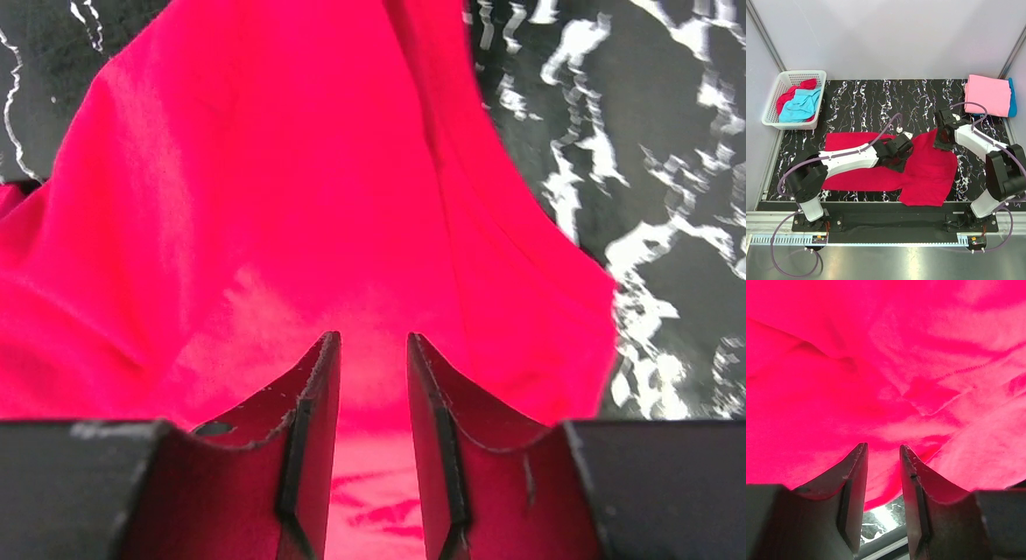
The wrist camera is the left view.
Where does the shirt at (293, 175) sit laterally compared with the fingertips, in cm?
2.9 centimeters to the left
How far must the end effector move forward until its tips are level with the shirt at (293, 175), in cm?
approx. 5.9 centimeters
